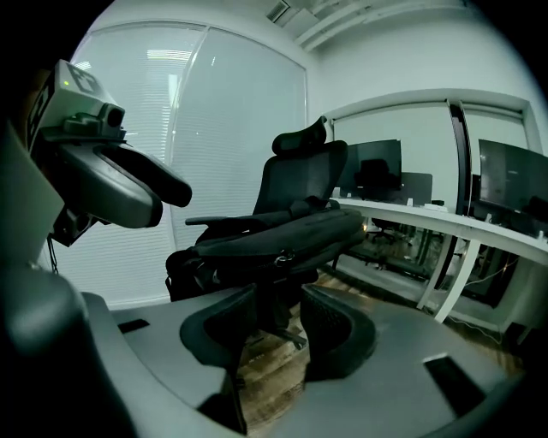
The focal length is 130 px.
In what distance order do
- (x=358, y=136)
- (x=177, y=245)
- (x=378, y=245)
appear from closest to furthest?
(x=177, y=245), (x=358, y=136), (x=378, y=245)

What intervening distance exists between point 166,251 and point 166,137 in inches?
29.84

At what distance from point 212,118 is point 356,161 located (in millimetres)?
1194

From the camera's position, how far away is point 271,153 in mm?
1081

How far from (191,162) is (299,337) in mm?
1314

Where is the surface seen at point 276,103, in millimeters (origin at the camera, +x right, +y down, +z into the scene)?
(10, -1107, 1001)

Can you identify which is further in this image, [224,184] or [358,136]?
[358,136]

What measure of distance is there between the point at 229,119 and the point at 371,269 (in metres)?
1.990

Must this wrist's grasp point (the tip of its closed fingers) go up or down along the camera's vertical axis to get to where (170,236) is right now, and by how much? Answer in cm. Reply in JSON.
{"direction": "down", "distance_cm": 6.9}

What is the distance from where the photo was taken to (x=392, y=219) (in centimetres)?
47.0

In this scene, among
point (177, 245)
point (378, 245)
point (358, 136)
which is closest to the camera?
point (177, 245)

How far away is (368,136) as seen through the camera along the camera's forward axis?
111.5 centimetres

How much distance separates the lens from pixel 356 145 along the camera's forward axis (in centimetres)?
92.9

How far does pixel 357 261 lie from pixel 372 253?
16.57 inches

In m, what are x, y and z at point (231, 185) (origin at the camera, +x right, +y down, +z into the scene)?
(-0.332, -0.249, 0.929)

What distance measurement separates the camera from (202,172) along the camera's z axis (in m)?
0.793

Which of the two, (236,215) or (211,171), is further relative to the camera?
(236,215)

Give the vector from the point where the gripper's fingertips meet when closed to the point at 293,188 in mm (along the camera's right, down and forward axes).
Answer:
(90, -195, 499)

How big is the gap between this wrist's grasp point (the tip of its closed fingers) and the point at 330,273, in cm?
142.0

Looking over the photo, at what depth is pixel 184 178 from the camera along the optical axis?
2.395ft

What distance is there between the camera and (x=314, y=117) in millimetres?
1294

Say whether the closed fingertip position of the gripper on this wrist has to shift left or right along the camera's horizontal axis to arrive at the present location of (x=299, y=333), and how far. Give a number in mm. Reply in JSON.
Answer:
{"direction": "right", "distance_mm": 157}

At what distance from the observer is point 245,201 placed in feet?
3.342

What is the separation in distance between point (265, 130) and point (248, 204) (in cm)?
67.2

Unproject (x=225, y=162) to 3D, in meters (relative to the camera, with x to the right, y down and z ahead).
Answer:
(-0.367, -0.412, 0.870)

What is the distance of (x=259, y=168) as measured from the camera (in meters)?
1.041
